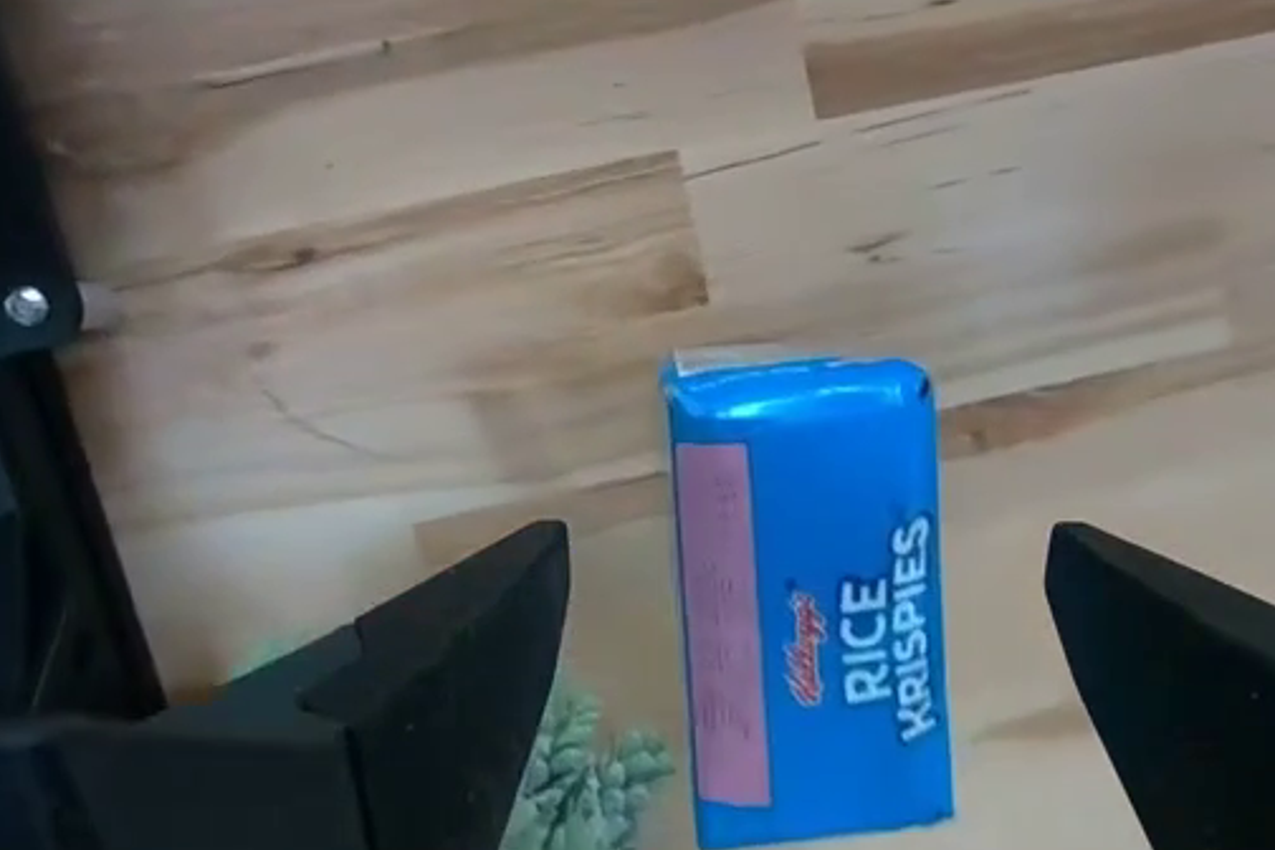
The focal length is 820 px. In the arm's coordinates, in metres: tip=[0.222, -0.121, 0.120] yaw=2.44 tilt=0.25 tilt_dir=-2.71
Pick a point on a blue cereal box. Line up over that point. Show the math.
Blue cereal box: at (803, 433)
Where the gripper would land: (807, 542)
Gap right in the picture ~ -0.001 m
Gap up in the picture ~ 0.016 m
Picture right, in the arm's axes = (cos(yaw), sin(yaw)) = (cos(2.44), sin(2.44)) = (-0.764, 0.645)
Picture up, in the arm's axes = (-sin(yaw), cos(yaw)) = (-0.645, -0.764)
Move = gap right * picture right + gap up * picture up = -0.001 * (-0.764, 0.645) + 0.016 * (-0.645, -0.764) = (-0.010, -0.013) m
Goal = tip + move = (0.222, -0.121) + (-0.010, -0.013) = (0.212, -0.134) m
Length of the move = sqrt((-0.010)**2 + (-0.013)**2) = 0.016 m
Lined up already (within 0.02 m)? 0.016 < 0.02, so yes
